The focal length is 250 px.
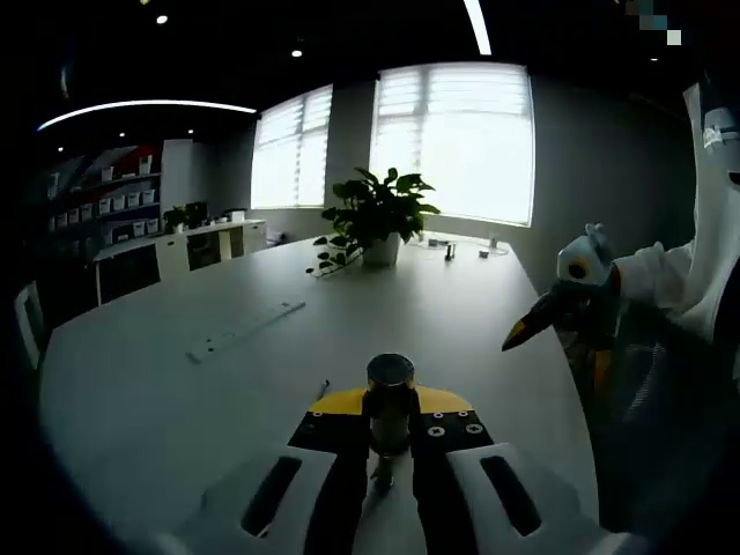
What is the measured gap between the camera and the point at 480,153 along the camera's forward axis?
199.3 cm

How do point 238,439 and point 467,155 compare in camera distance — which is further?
point 467,155

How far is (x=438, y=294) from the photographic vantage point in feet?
2.145

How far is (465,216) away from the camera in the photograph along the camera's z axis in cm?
222.9

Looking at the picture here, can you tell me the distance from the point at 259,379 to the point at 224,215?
3.753m

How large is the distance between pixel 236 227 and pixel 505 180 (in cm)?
312.2

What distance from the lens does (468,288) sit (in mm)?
705

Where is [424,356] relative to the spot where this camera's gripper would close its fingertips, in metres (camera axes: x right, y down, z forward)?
(0.062, 0.061, 0.265)

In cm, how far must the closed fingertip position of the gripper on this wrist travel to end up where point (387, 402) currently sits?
2.0

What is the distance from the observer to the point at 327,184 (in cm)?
277.2

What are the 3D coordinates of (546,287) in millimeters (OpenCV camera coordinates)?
(1590, 43, 2028)

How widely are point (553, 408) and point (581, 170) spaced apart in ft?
7.962

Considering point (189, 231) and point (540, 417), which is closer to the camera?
point (540, 417)

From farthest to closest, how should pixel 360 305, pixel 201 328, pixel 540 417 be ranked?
pixel 360 305, pixel 201 328, pixel 540 417

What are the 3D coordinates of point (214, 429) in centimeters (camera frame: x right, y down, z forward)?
(-19.7, 17.0, 19.3)

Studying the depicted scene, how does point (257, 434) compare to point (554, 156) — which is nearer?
point (257, 434)

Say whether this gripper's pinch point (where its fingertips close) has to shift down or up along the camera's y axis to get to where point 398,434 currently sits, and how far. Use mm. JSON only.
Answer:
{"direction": "down", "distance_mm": 21}

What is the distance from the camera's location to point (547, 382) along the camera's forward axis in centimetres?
30.0

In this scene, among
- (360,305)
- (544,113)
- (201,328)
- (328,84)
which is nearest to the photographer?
(201,328)

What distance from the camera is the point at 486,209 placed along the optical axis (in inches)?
84.41

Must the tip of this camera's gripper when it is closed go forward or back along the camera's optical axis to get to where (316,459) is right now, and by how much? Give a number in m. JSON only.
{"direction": "back", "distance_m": 0.061}

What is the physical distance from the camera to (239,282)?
65.4 cm

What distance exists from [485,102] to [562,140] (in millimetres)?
850

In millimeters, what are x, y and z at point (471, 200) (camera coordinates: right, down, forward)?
(843, -801, 2181)

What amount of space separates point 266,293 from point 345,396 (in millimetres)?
575

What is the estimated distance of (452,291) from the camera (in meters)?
0.674

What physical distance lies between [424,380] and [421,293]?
0.352 m
